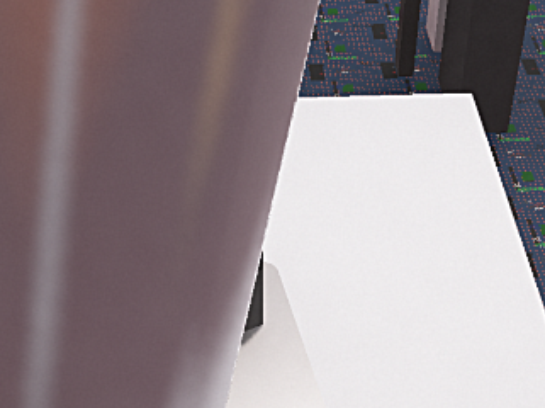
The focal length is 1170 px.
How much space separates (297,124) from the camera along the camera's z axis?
3.198ft

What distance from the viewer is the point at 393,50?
2.779 metres

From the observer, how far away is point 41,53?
22.0 cm

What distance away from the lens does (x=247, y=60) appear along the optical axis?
228 millimetres

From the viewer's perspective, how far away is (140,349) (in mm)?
263
